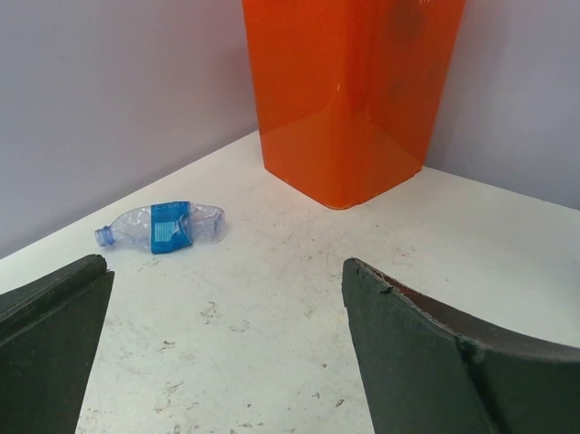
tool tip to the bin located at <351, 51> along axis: 16 in
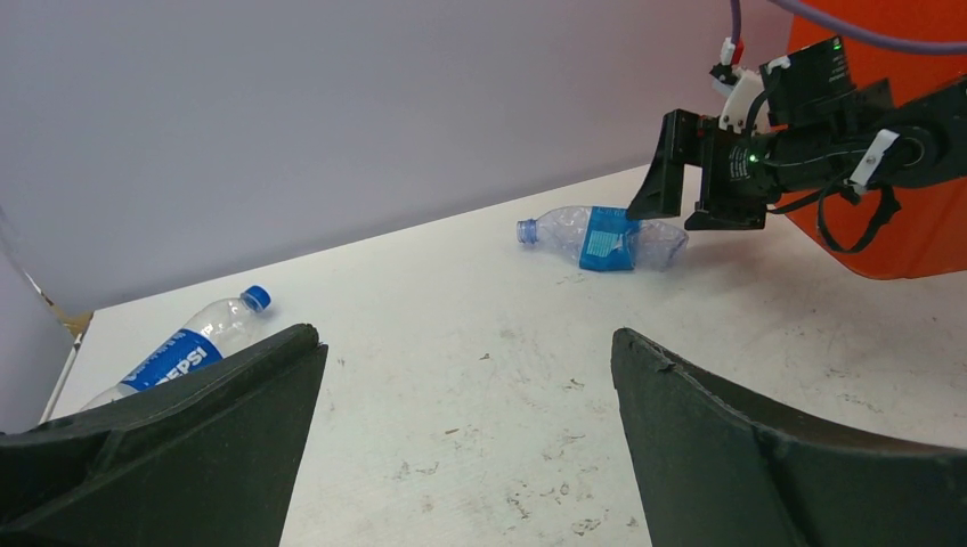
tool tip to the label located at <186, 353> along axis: 7 in
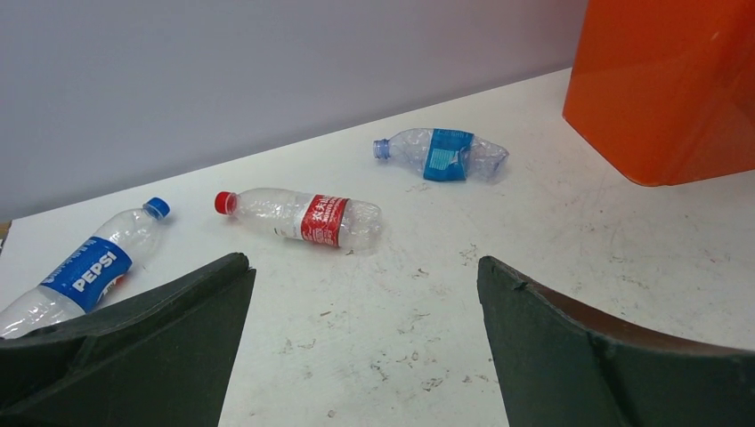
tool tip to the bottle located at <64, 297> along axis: 4 in
